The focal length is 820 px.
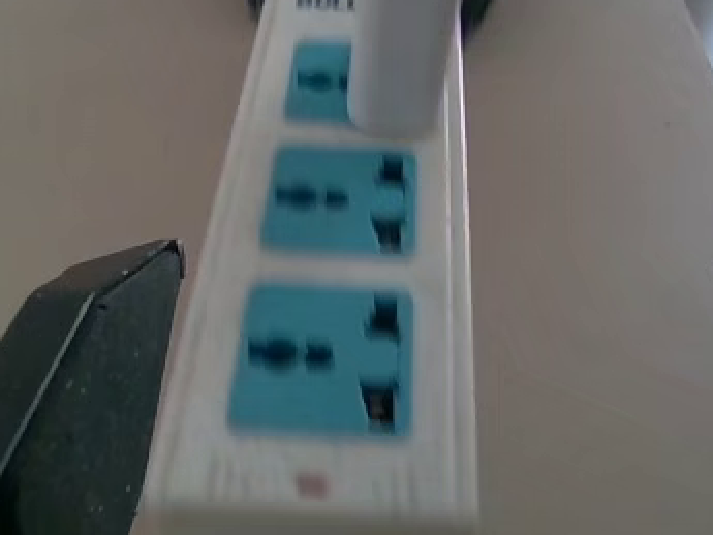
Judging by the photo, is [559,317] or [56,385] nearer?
[56,385]

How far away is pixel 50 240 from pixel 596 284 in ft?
0.465

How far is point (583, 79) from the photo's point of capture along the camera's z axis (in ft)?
0.854

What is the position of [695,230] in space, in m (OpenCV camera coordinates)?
(0.093, -0.010, 0.222)

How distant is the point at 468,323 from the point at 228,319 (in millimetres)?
45

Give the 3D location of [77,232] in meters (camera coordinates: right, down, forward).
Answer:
(-0.073, -0.009, 0.216)

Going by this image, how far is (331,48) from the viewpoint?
206 mm

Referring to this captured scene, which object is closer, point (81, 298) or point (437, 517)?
point (81, 298)

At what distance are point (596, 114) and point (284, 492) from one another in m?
0.166

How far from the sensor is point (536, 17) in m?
0.281

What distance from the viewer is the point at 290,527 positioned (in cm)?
13.7

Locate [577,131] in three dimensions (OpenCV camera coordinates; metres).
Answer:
(0.067, -0.042, 0.245)

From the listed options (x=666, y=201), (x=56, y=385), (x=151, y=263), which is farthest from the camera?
(x=666, y=201)

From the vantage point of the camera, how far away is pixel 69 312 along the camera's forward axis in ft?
0.250

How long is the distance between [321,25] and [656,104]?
113 millimetres

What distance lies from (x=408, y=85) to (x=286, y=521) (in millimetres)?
93

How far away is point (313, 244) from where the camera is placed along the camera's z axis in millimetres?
167

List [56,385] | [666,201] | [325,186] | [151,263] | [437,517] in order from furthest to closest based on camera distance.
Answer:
[666,201] > [325,186] > [437,517] > [151,263] > [56,385]

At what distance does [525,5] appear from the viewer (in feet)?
0.934

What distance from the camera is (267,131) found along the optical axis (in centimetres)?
18.7

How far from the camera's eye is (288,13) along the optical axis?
0.703 ft

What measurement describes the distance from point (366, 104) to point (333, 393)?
0.224 feet
